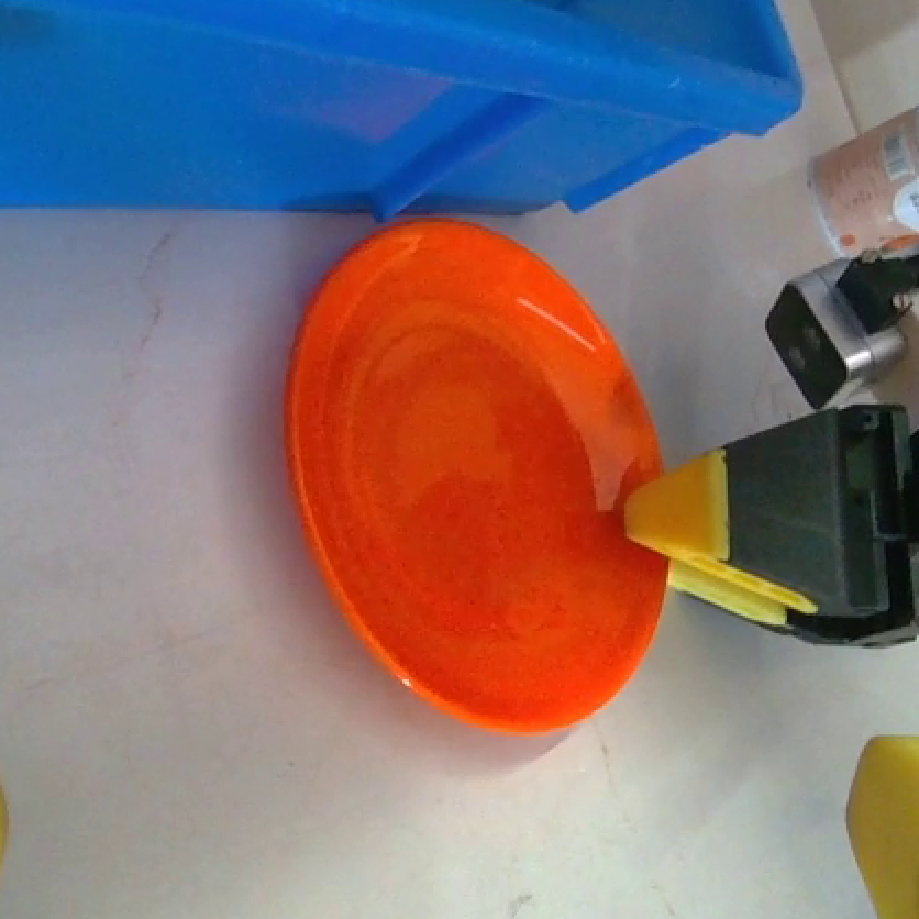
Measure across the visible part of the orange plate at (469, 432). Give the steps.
Real span ≈ 14.6 cm
Edges: (394, 227), (561, 725)
Span in pixels = √((561 − 394)² + (725 − 227)²) = 525 px
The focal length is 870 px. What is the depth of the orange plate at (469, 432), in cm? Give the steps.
Distance from the camera = focal length × real span / span in pixels = 870 × 14.6 / 525 = 24.2 cm
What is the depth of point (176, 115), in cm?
16.7
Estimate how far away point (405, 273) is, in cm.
24.8
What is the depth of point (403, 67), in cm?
15.4
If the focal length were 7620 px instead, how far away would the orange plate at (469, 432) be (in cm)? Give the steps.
Distance from the camera = focal length × real span / span in pixels = 7620 × 14.6 / 525 = 211.9 cm
